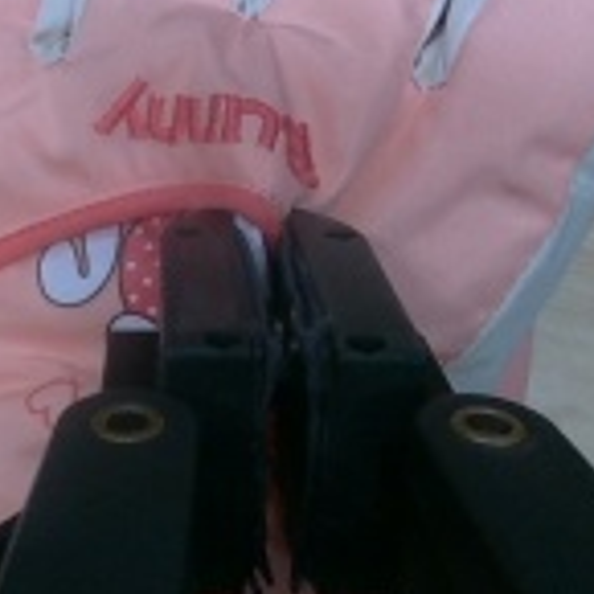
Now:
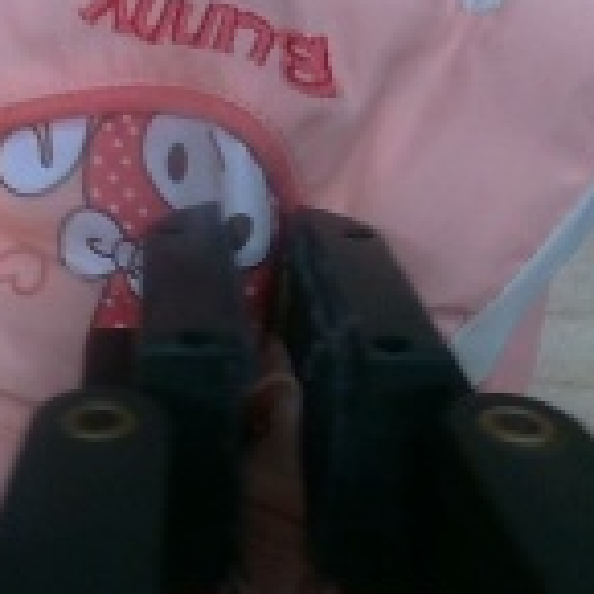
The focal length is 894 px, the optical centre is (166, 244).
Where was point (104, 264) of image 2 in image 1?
out of view
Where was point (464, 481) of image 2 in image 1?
on the gripper
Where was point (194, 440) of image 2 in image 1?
on the gripper
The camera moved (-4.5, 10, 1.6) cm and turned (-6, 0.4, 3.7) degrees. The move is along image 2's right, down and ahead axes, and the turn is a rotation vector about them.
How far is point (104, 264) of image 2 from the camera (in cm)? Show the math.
In image 1: out of view, so can't triangulate
Depth ≈ 9.9 cm
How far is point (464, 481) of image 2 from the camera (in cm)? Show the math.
In image 1: it moves with the camera, so can't triangulate
Depth ≈ 6.7 cm
